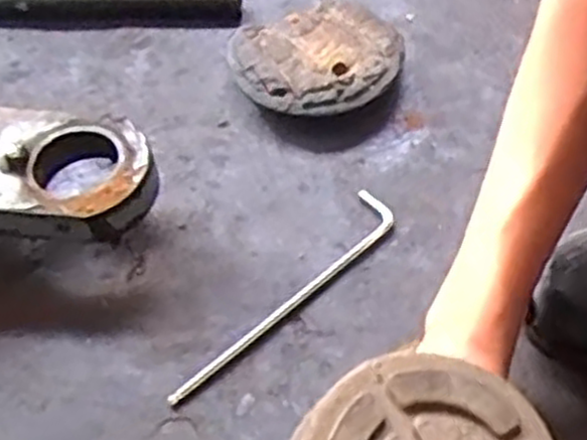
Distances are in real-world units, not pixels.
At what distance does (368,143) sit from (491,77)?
11.5cm

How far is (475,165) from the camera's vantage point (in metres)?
0.553

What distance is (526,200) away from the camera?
0.378m

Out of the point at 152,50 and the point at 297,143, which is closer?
the point at 297,143

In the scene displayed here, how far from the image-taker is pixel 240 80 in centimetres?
60.3

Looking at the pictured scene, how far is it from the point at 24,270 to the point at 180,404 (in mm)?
147

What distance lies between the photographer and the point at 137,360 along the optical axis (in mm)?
498

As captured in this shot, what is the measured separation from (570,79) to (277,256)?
0.234 m

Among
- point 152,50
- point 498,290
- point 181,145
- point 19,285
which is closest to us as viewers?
point 498,290

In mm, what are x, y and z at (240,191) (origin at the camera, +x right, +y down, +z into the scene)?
(-34, -20, 572)

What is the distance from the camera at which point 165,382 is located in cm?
49.0

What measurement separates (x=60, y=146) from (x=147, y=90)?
5.28 inches

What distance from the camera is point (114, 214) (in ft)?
1.630

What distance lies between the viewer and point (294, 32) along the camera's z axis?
621 mm

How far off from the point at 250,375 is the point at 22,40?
366mm

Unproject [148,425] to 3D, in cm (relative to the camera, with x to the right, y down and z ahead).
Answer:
(-7.9, 11.7, 47.6)

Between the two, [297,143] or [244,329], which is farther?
[297,143]

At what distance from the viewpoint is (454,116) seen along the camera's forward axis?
58.5 cm

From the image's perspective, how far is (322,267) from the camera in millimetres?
520

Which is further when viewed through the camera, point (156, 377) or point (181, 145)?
point (181, 145)

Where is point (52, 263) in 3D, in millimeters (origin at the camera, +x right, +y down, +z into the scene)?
(-150, 28, 548)

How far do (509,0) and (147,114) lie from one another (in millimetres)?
309

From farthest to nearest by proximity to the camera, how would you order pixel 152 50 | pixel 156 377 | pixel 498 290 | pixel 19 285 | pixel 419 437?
pixel 152 50, pixel 19 285, pixel 156 377, pixel 498 290, pixel 419 437
